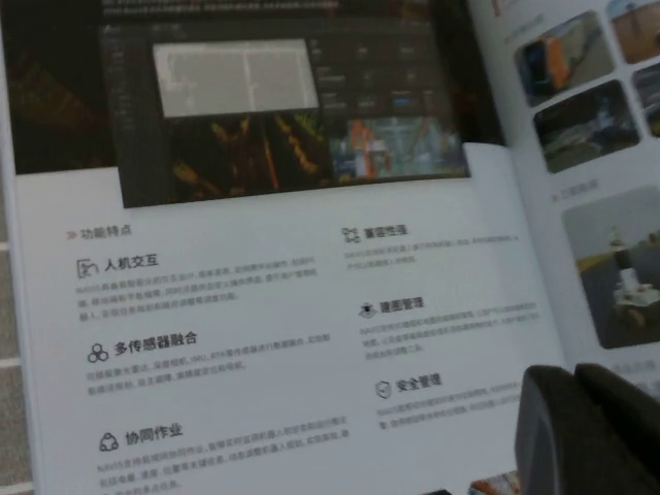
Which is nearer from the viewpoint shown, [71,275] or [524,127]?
[71,275]

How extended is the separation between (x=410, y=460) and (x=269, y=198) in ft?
0.367

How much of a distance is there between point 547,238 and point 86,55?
0.206m

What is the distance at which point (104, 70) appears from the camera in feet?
0.802

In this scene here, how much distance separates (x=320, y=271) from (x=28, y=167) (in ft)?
0.369

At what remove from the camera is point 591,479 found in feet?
0.244

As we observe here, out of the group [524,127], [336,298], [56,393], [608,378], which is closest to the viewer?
[608,378]

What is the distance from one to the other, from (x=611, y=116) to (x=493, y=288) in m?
0.086

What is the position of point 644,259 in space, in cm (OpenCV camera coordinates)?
(12.6, 0.1, 25.0)

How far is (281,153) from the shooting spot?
9.87 inches

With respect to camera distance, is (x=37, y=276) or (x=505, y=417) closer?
(x=37, y=276)

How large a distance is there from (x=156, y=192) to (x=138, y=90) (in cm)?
4.4

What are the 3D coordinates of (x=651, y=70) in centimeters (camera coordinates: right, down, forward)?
(12.9, -7.4, 24.9)

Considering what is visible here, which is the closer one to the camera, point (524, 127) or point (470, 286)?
point (470, 286)

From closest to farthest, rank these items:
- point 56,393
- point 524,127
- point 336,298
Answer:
point 56,393, point 336,298, point 524,127

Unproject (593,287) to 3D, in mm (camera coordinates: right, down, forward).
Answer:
(112, 13, 262)

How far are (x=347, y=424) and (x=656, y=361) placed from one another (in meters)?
0.125

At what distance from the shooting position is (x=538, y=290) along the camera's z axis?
268 mm

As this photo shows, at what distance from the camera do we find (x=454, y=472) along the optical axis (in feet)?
0.758

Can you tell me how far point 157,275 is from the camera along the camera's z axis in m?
0.225

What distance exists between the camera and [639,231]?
0.822ft

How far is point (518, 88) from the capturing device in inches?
11.31

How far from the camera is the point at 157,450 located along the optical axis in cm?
20.8
